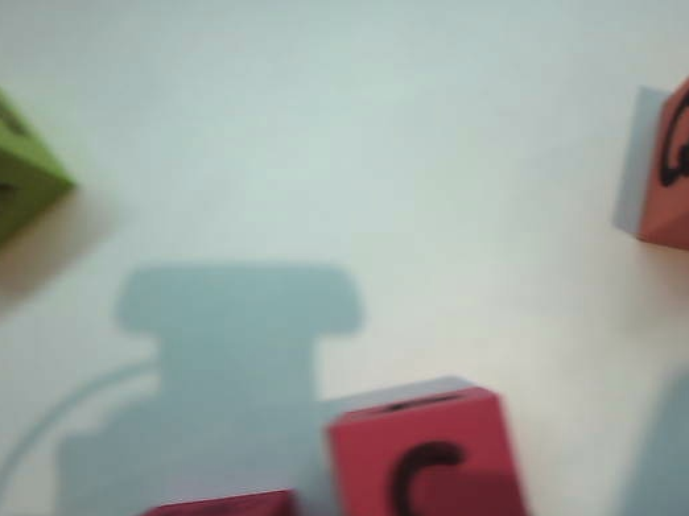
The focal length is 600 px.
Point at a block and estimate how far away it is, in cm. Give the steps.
Location: (426, 478)
Edge pixels: (345, 515), (517, 479)
Span in the image = sqrt((517 - 345)**2 + (515 - 479)**2) = 176 px
True span ~ 4.9 cm
Distance = focal length * true span / span in the image = 600 * 4.9 / 176 = 16.7 cm
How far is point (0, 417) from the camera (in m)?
0.224
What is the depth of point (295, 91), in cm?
22.2
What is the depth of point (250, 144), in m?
0.222
